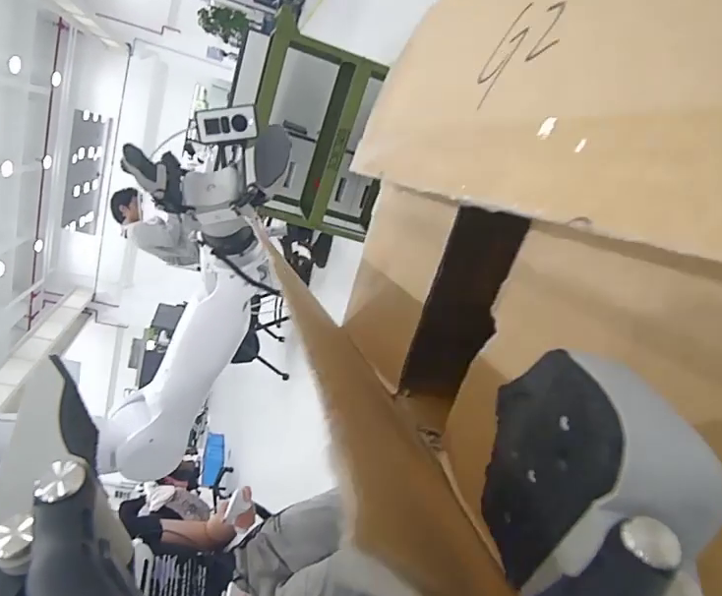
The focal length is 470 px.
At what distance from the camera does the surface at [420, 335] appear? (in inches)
It's 11.0in away.
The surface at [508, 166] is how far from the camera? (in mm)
The camera is 180mm from the surface at [508, 166].
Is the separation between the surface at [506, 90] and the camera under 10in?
Yes.
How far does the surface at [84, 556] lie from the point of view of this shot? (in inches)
Roughly 2.5in from the viewpoint.
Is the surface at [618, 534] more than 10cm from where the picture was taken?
No.
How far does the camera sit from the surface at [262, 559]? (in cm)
It's 104.3cm away.
